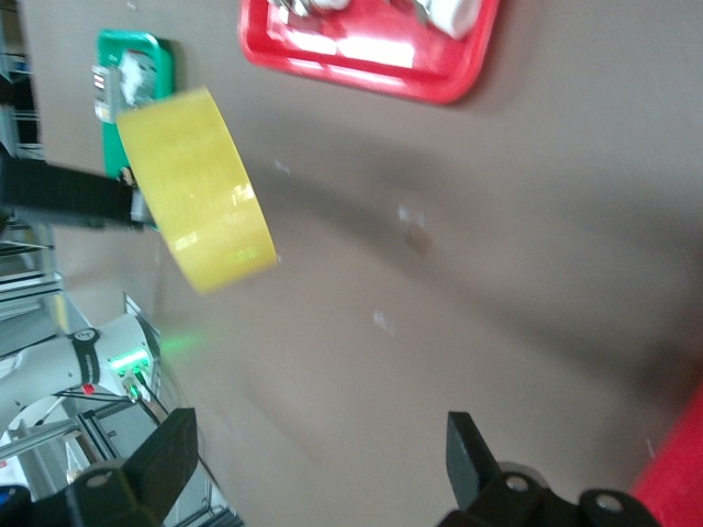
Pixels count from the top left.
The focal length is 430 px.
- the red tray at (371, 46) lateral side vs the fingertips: right
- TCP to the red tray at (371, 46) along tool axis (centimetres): 29.3
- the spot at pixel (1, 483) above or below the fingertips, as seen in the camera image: below
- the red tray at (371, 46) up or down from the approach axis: up
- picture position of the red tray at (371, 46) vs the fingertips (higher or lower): higher
